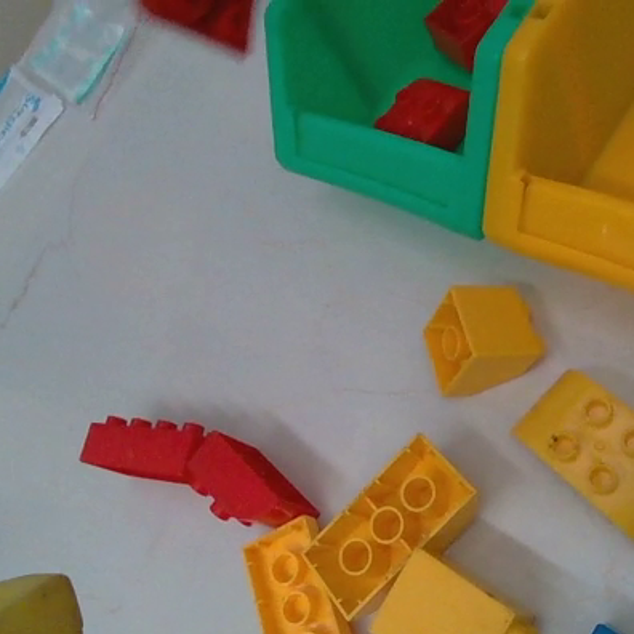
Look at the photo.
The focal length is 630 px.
Were the red lego at (229, 471) and the yellow brick at (625, 465) swapped, would the camera then see the red lego at (229, 471) to the right or left of the yellow brick at (625, 465)?
A) right
B) left
Answer:
A) right
If the red lego at (229, 471) tows the yellow brick at (625, 465) behind it, which way is the pair heading in the image, left or right?
A) left
B) right
Answer:
A) left
